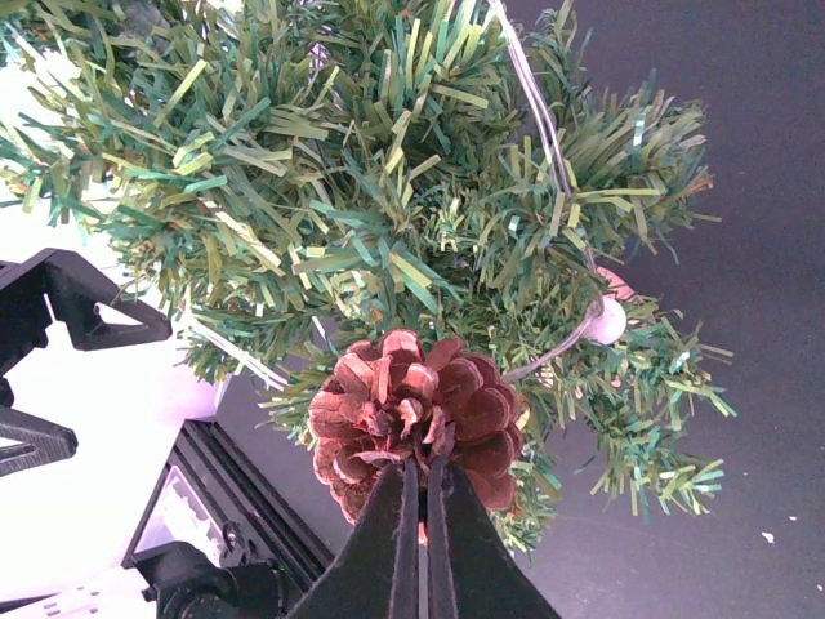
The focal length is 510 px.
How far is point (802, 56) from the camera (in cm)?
35.6
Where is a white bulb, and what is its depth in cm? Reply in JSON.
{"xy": [606, 328], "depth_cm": 15.4}
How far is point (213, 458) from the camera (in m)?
0.677
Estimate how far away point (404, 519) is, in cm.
6.9
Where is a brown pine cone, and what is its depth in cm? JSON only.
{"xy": [393, 402], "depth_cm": 9.9}
